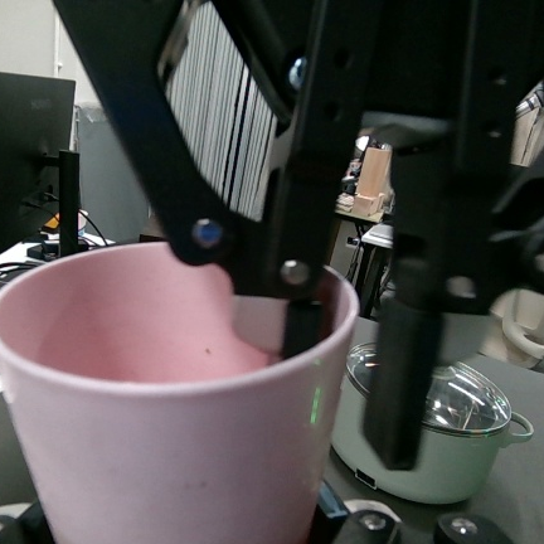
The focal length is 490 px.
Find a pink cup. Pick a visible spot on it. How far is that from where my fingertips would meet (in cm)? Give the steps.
Where the fingertips would meet: at (197, 491), depth ≈ 16.4 cm
Pink cup: at (175, 450), depth ≈ 7.8 cm
Ahead = object depth − fingertip depth = 7.8 − 16.4 = -8.6 cm
Right of the fingertips ≈ 0.2 cm
Down from the fingertips ≈ -3.9 cm
Straight-line distance = √(ahead² + right² + down²) = √((-8.6)² + 0.2² + (-3.9)²) = 9.4 cm
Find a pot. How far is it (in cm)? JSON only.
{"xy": [469, 418], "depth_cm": 63.5}
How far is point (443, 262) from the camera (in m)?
0.113
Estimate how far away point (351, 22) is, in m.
0.093
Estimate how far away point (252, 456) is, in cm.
8.3
